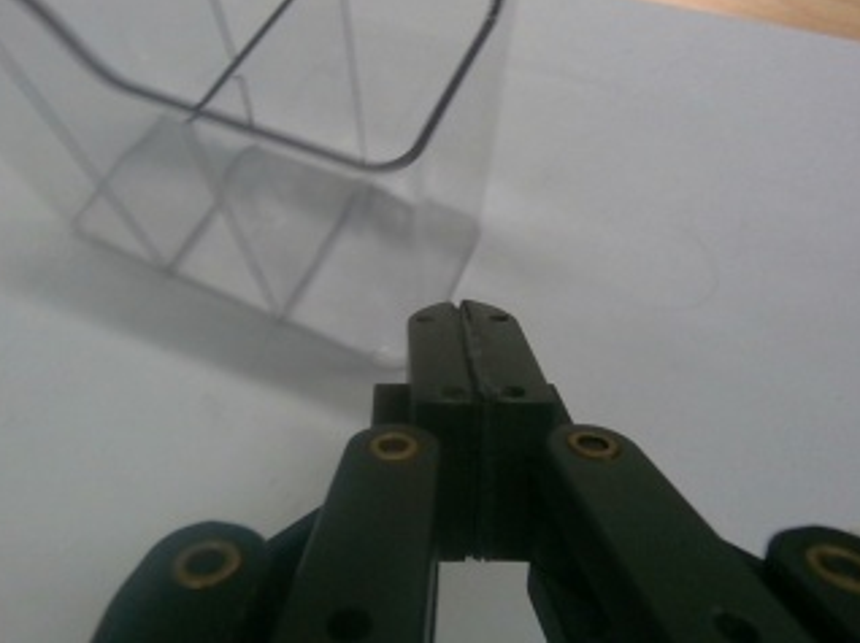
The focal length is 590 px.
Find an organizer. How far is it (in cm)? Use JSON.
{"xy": [306, 82], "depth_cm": 22.3}
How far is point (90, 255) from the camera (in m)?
0.190
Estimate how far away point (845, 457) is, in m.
0.158
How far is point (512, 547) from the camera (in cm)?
7.7
